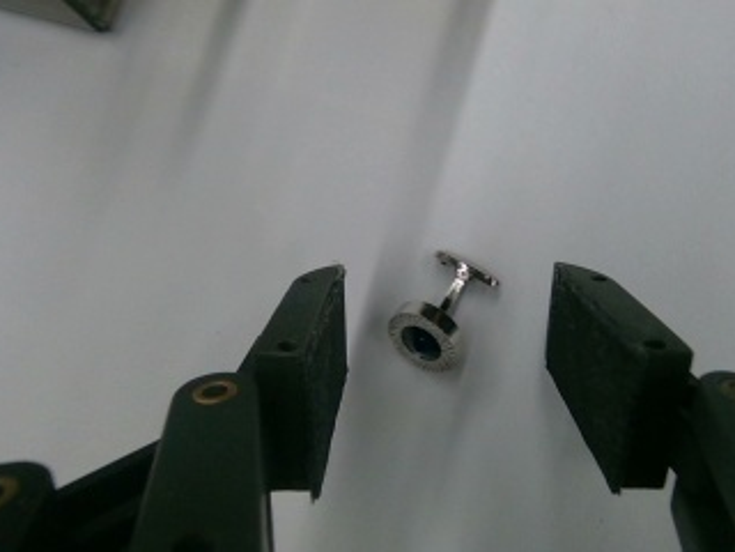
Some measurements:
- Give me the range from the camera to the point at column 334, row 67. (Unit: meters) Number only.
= 0.137
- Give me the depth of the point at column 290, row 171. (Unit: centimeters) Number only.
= 13.5
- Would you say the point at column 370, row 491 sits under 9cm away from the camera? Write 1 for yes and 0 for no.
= 0
